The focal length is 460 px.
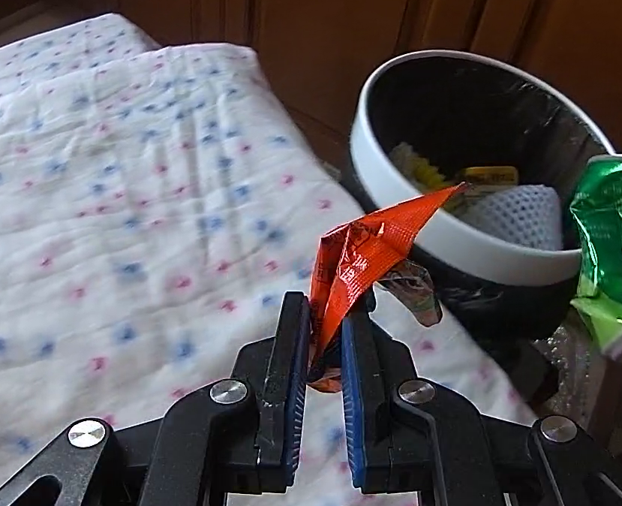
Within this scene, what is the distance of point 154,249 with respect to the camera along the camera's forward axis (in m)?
0.232

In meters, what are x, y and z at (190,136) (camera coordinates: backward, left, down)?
(-0.279, 0.077, -0.072)

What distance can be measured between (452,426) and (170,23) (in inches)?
39.74

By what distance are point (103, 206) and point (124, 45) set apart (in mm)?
291

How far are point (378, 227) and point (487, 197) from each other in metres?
0.243

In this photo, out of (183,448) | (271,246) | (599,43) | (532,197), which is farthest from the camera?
(599,43)

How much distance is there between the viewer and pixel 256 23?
739 mm

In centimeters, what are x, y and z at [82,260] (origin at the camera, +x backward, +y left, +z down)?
(-22.1, 11.9, 0.7)

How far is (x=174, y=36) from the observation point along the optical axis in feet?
2.946

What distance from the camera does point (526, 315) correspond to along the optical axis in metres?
0.248

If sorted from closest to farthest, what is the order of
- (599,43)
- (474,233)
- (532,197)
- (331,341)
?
1. (331,341)
2. (474,233)
3. (532,197)
4. (599,43)

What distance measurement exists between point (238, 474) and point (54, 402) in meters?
0.151

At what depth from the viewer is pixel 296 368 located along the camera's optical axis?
94 mm

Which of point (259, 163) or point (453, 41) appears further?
point (453, 41)

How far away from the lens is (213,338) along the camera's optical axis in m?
0.208

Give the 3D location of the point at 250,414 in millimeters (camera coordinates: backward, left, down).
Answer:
(-82, 11, 30)

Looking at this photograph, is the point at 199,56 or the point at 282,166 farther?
the point at 199,56

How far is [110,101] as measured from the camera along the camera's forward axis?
292 millimetres

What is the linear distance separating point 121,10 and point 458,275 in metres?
1.074

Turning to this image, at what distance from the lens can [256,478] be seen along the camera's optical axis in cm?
7.4

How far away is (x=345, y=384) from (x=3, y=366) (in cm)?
17.9

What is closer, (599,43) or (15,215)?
(15,215)

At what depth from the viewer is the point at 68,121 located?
10.81 inches
